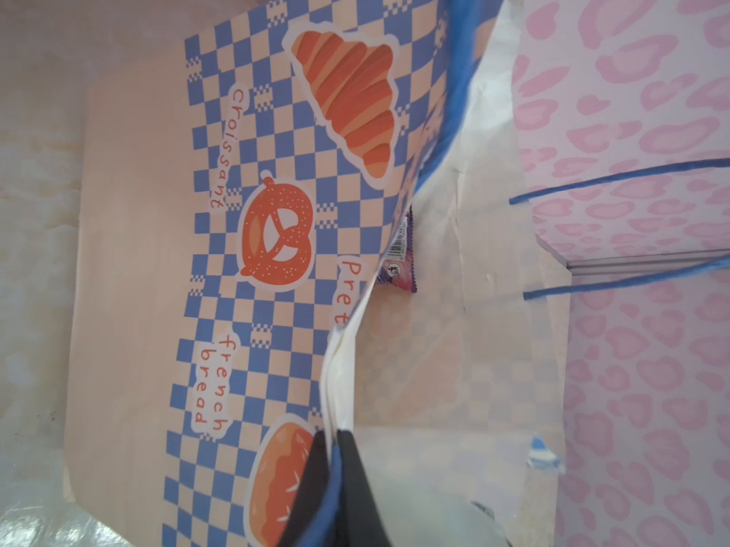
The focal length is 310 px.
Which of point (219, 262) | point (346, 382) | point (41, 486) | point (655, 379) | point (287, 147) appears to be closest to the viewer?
point (346, 382)

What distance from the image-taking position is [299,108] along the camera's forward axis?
0.144 meters

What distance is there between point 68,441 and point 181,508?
0.442 ft

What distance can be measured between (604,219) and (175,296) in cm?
78.7

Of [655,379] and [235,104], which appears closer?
[235,104]

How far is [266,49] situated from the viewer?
15.0cm

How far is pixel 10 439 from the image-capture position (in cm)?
19.2

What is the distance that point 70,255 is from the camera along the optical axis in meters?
0.218

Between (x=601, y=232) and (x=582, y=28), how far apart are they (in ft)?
1.621

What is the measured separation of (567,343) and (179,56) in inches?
39.46

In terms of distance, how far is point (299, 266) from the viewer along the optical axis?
0.469 feet

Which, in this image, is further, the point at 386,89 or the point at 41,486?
the point at 41,486

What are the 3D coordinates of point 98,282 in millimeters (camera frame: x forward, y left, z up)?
(217, 208, -7)

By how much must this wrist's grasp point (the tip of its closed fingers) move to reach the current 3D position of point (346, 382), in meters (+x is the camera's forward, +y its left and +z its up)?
(0.002, -0.005, 0.019)

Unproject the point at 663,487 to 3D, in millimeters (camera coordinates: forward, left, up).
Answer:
(695, -599, -407)

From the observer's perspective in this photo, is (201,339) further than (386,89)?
Yes

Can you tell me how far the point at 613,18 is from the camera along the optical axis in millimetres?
348

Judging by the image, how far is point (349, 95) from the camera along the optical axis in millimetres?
130

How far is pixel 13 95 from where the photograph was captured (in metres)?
0.201

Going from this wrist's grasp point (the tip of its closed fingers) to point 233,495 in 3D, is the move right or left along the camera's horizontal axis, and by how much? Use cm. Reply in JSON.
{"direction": "left", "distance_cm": 5.3}

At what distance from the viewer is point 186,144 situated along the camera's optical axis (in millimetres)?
184

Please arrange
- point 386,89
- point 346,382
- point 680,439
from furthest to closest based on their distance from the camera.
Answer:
1. point 680,439
2. point 386,89
3. point 346,382

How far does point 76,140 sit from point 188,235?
15.2cm

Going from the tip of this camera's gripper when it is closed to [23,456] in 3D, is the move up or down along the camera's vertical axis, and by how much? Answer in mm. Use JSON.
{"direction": "down", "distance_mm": 75}

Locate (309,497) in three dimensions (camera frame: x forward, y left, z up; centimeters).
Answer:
(6.7, 1.3, -4.6)

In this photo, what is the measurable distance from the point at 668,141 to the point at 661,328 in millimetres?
467

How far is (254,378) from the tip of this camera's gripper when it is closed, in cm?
7.1
